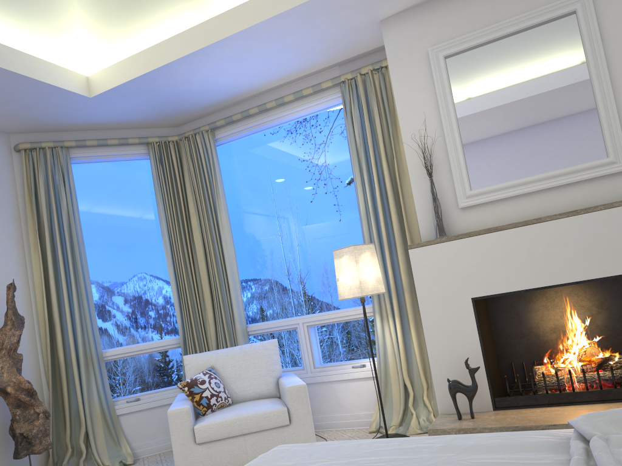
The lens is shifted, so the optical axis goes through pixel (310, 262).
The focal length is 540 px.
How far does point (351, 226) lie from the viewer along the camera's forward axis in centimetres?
382

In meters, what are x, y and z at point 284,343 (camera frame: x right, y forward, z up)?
(-0.20, 3.98, -0.61)

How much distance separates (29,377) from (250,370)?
158 cm

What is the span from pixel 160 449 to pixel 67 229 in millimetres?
1762

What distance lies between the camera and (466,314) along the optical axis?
2922mm

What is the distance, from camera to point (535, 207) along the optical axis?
2862 mm

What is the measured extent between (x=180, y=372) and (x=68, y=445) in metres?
0.90

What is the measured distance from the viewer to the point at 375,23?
326 centimetres

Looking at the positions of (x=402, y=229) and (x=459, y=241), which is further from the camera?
(x=402, y=229)

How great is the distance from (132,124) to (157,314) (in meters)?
1.48

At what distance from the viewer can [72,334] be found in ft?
12.5

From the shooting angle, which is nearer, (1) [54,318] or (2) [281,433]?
(2) [281,433]

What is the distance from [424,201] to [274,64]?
1392 millimetres

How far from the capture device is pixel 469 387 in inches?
109

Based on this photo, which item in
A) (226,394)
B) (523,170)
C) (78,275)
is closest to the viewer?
(523,170)

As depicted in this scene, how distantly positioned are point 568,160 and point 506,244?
530 millimetres

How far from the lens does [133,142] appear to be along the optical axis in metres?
4.17

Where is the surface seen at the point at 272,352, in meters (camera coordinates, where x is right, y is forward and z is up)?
(-0.26, 3.57, -0.60)

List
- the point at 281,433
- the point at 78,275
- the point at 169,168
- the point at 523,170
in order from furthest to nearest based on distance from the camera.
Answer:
1. the point at 169,168
2. the point at 78,275
3. the point at 281,433
4. the point at 523,170

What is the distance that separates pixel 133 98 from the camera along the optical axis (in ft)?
12.2

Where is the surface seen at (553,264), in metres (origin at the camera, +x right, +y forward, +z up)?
(1.23, 2.73, -0.02)

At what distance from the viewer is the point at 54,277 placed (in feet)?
12.7
